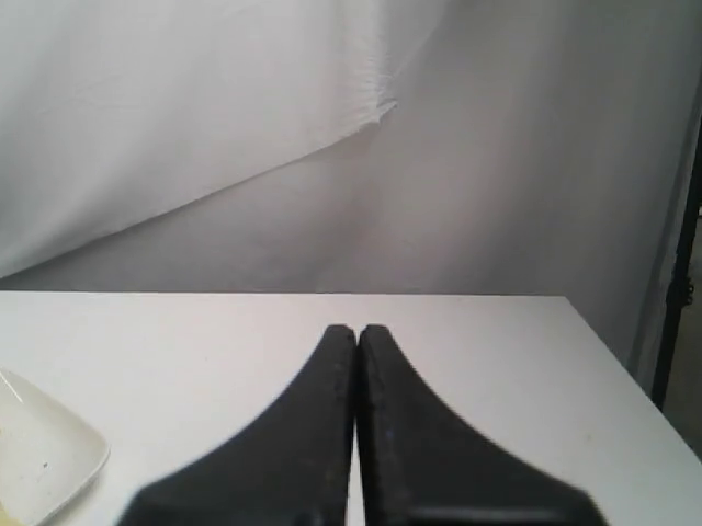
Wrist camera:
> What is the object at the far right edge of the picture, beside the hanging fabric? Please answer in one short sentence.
It is a black upright pole, which appears to be part of a stand.
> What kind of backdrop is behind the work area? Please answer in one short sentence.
The backdrop consists of hanging sheets of pale grey or white material.
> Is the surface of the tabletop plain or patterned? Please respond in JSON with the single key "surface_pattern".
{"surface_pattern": "plain"}
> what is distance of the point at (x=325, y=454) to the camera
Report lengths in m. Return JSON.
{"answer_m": 0.066}
